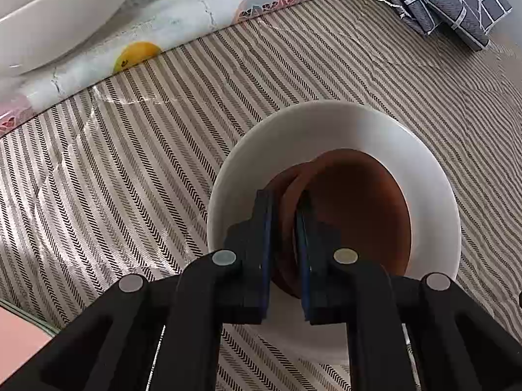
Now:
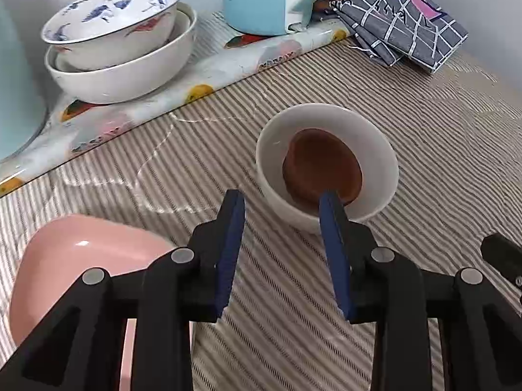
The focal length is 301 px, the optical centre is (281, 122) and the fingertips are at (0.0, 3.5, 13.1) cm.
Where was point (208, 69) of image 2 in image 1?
[157, 16]
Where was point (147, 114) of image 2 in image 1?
[53, 93]
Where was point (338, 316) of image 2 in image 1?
out of view
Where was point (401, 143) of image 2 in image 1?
[442, 158]
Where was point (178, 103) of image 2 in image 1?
[102, 74]
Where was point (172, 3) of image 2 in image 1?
out of view
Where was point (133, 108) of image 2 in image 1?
[37, 83]
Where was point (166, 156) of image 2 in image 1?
[77, 165]
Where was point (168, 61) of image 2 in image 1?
[79, 6]
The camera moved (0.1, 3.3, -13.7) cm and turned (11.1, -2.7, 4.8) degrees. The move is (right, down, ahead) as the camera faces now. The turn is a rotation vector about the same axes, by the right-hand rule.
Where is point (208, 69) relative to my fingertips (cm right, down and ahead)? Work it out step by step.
Match in image 1: (157, 16)
Lens distortion: too large to triangulate
Estimated depth: about 35.3 cm
Right of the camera: about -8.9 cm
Down from the camera: about -6.4 cm
From the fingertips = (right, down, depth) - fingertips = (-8.9, -6.4, 35.3) - (0.0, 3.5, 13.1) = (-8.9, -9.9, 22.2) cm
Between the fingers? no
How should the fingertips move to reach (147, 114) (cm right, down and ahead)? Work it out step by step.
Match in image 1: (53, 93)
Lens distortion: too large to triangulate
Estimated depth: about 30.3 cm
Right of the camera: about -14.6 cm
Down from the camera: about -0.9 cm
From the fingertips = (right, down, depth) - fingertips = (-14.6, -0.9, 30.3) - (0.0, 3.5, 13.1) = (-14.6, -4.4, 17.2) cm
Between the fingers? no
